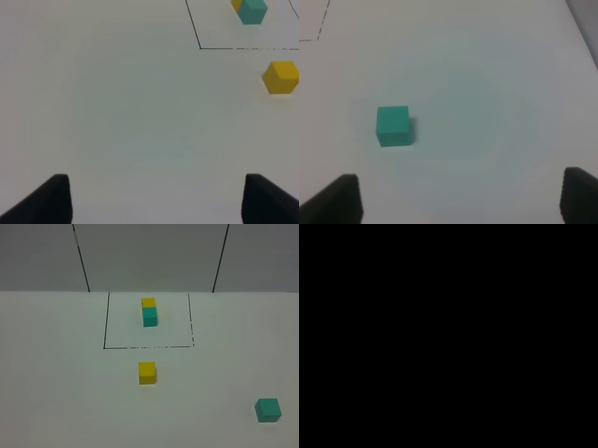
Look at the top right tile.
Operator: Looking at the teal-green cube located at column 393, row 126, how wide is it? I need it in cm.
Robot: 4.7 cm
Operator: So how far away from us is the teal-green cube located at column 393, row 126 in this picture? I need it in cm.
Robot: 31.8 cm
